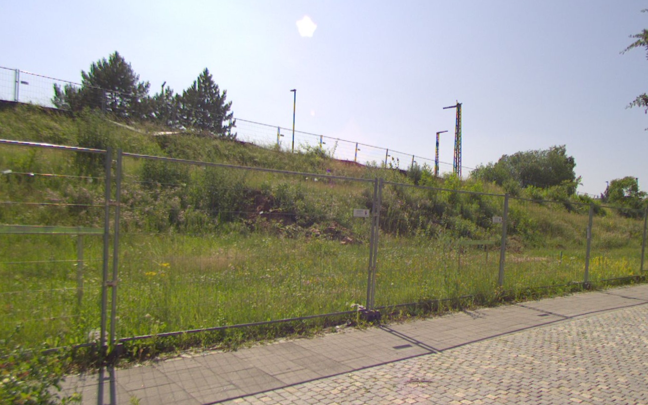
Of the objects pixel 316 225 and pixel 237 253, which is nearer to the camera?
pixel 237 253

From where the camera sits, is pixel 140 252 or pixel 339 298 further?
pixel 140 252

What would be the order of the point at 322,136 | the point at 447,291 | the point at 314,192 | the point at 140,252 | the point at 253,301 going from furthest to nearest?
the point at 322,136 > the point at 314,192 > the point at 140,252 > the point at 447,291 > the point at 253,301

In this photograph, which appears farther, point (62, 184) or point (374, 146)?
point (374, 146)

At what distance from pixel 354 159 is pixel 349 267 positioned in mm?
25168

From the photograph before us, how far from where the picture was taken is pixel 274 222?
18400 mm

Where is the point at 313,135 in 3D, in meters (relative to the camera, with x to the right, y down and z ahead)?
(-0.66, -4.32, 33.33)

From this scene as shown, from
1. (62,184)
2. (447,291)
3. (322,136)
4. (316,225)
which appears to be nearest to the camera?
(447,291)

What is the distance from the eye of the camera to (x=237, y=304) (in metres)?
6.52

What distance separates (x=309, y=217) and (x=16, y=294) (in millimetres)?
13199

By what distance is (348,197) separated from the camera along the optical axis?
875 inches

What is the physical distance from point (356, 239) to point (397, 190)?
860 cm

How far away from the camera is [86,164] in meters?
15.2

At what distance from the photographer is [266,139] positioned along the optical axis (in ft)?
97.6

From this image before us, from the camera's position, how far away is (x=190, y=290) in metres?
7.07

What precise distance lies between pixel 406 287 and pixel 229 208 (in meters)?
10.2

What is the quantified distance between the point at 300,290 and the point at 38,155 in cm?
1106

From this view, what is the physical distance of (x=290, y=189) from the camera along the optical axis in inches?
780

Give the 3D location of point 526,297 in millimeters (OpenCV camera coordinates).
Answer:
(3998, 1792, 9448)

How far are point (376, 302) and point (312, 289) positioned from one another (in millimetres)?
1085

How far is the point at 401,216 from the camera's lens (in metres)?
22.4

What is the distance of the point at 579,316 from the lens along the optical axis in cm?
764

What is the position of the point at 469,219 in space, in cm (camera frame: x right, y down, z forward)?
(750, 83, 2495)
